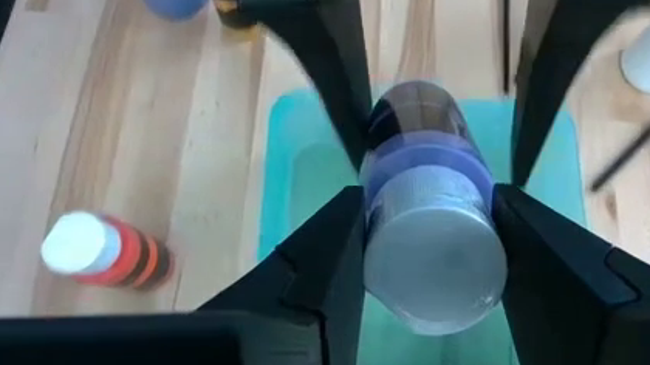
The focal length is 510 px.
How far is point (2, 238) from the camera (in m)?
0.31
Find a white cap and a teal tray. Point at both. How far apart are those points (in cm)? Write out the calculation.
White cap: at (81, 245), depth ≈ 22.4 cm
Teal tray: at (404, 359), depth ≈ 31.1 cm
Difference across the image ≈ 17.4 cm
Depth difference = 31.1 - 22.4 = 8.7 cm
Distance = sqrt(difference across the image^2 + depth difference^2) = sqrt(17.4^2 + 8.7^2) = 19.5 cm
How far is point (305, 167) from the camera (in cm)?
35.0
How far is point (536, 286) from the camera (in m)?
0.08
